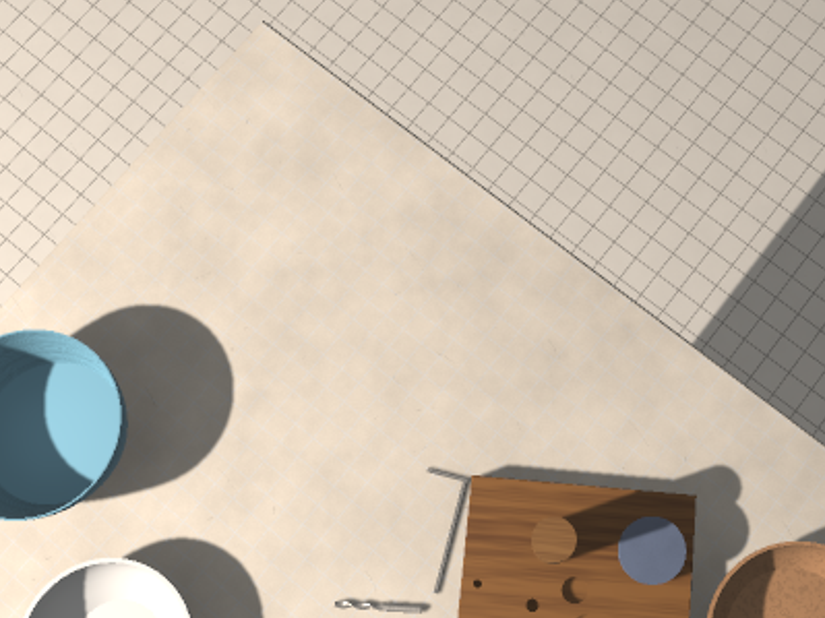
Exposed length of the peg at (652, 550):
15 mm
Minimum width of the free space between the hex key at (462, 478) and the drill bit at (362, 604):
12 mm
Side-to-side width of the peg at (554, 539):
28 mm
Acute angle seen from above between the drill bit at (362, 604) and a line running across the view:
5 degrees
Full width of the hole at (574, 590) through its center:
18 mm
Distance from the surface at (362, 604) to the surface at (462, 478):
107 mm
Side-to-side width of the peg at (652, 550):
44 mm
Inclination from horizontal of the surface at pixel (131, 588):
31 degrees
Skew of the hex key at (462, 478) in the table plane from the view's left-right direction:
74 degrees
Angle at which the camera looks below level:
76 degrees
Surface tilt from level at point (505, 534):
0 degrees
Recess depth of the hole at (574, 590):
5 mm
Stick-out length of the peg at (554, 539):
66 mm
